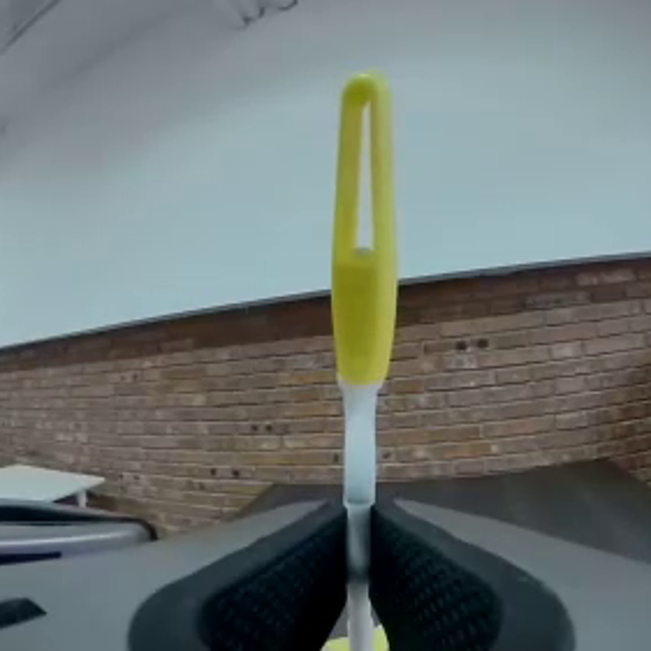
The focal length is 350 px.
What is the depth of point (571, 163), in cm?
98.3
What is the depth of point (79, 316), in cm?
131.7
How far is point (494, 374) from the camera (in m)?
1.111
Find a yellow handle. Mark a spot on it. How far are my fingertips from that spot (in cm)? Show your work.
Where the fingertips would meet: pixel (342, 487), depth ≈ 10.7 cm
Yellow handle: pixel (364, 274), depth ≈ 10.0 cm
Forward = object depth - fingertip depth = 10.0 - 10.7 = -0.7 cm
Right of the fingertips ≈ 0.7 cm
Down from the fingertips ≈ -6.7 cm
Straight-line distance = sqrt(forward^2 + right^2 + down^2) = sqrt((-0.7)^2 + 0.7^2 + (-6.7)^2) = 6.8 cm
